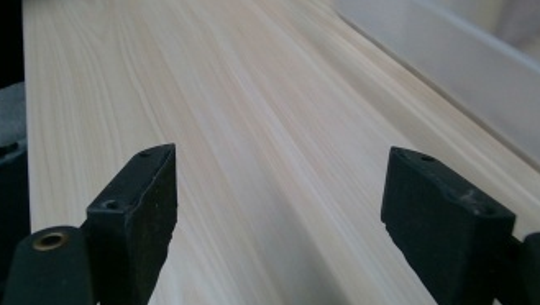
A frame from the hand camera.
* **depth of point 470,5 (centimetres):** 15.8
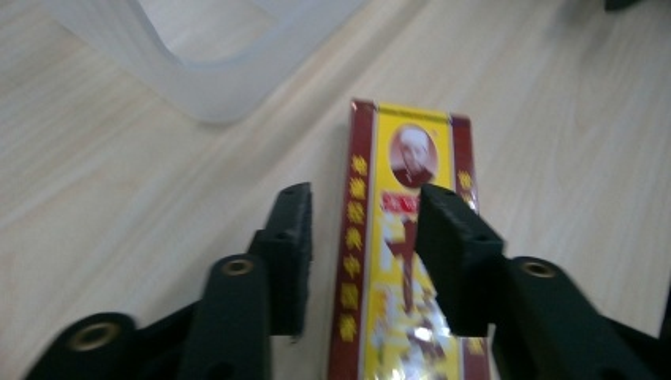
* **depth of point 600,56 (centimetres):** 23.6
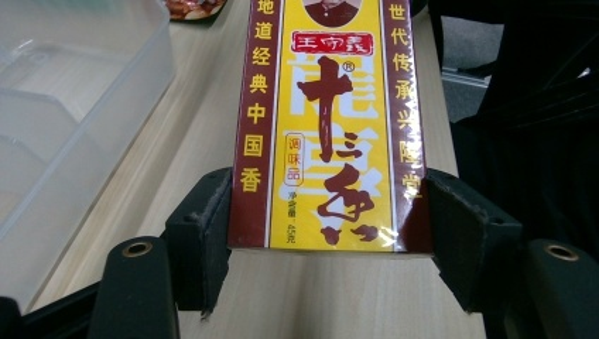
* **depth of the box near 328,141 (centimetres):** 9.3
